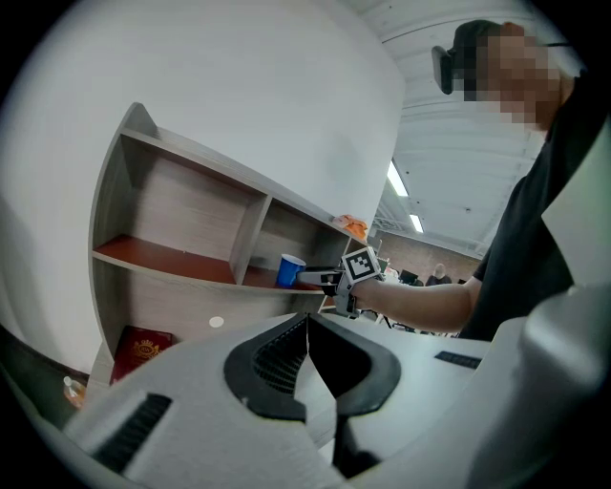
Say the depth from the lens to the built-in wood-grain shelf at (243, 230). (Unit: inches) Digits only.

13.3

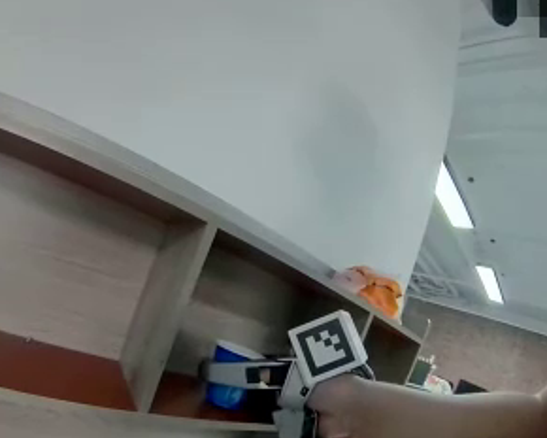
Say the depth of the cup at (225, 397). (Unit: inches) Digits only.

11.9

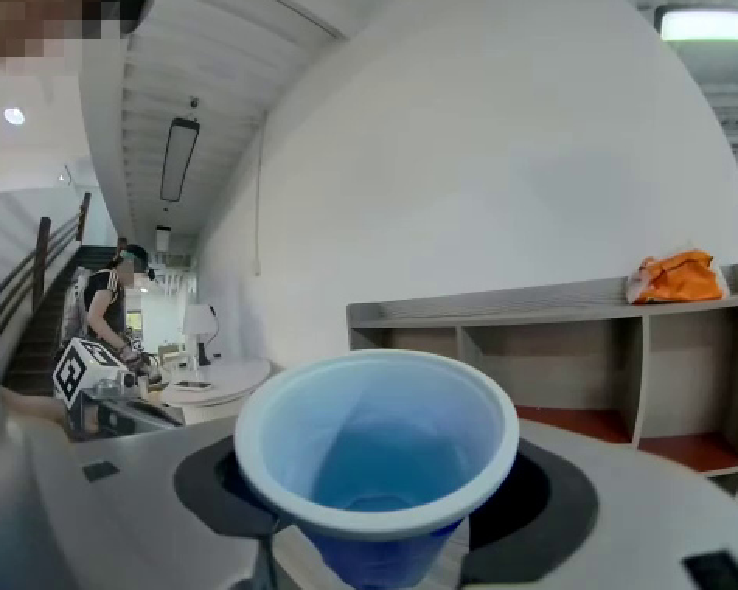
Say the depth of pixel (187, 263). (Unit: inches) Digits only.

167.1

